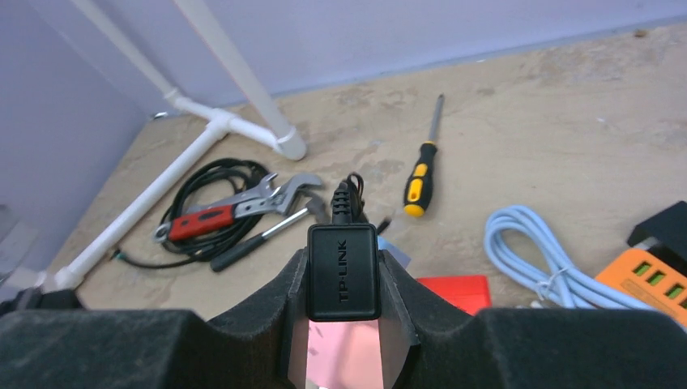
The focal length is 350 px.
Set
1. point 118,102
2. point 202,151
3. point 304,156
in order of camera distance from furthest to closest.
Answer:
1. point 118,102
2. point 202,151
3. point 304,156

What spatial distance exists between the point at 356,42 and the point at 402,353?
562 millimetres

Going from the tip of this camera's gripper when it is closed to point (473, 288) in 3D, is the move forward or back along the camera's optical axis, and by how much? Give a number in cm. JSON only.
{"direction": "forward", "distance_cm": 11.8}

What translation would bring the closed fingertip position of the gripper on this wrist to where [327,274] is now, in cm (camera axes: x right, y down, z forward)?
(-0.6, 0.0, -2.6)

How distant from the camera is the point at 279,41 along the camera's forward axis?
581 millimetres

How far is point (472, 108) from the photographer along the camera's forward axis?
451mm

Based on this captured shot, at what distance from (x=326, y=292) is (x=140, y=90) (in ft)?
2.605

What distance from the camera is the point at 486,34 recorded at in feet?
1.663

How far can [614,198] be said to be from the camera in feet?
1.065

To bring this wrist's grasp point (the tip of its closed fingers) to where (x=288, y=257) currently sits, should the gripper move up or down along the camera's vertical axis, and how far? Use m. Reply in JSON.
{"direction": "down", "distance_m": 0.043}

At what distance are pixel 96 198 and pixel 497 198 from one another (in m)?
0.696

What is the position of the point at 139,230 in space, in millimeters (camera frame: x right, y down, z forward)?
(-332, 49, 550)

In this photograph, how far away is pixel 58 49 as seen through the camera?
646 millimetres

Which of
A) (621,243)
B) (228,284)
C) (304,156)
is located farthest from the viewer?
(304,156)

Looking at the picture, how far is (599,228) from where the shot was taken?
31.4 centimetres

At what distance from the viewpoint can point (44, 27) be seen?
2.060 feet

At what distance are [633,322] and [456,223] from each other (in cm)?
34.5

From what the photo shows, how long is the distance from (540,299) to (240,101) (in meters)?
0.619

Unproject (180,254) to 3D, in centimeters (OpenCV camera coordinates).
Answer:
(-23.6, 7.7, 48.7)

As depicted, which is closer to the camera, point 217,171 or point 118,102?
point 217,171

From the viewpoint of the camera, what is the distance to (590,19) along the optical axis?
0.463m

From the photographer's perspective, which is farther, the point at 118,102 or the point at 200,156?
the point at 118,102

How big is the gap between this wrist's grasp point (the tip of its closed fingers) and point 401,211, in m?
0.259

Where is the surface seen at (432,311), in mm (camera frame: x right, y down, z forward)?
(19, 26, 82)

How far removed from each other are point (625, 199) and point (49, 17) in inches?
35.88

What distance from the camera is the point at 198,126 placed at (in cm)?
67.5
